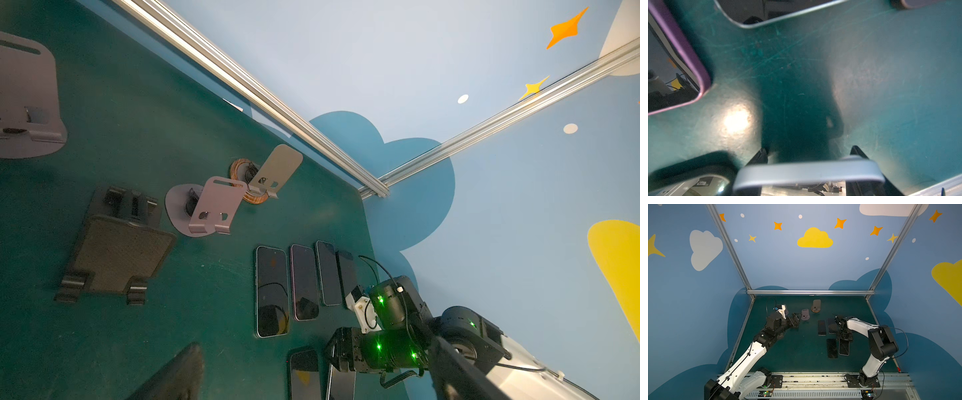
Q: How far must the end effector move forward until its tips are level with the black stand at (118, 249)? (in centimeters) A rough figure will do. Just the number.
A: 11
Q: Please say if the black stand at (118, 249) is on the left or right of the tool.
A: left
